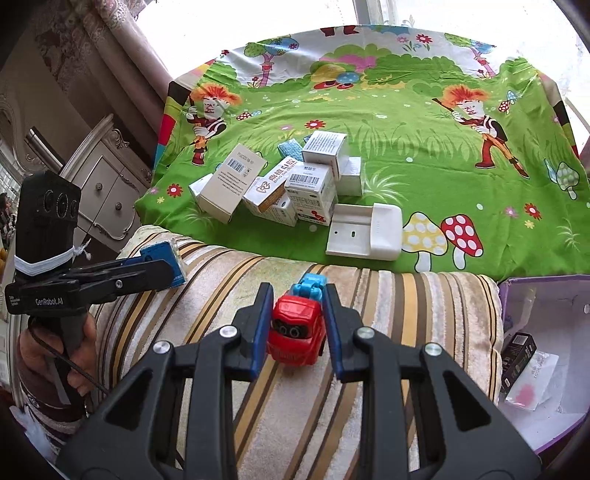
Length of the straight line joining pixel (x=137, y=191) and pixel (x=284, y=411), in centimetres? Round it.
About 89 cm.
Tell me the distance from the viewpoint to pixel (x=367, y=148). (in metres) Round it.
About 0.33 m.
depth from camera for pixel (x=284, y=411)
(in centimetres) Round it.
About 10 cm.
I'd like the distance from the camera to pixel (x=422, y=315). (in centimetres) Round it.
About 14 cm.
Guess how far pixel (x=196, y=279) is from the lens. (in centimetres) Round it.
About 20 cm.
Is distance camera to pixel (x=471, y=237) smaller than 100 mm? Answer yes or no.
No.
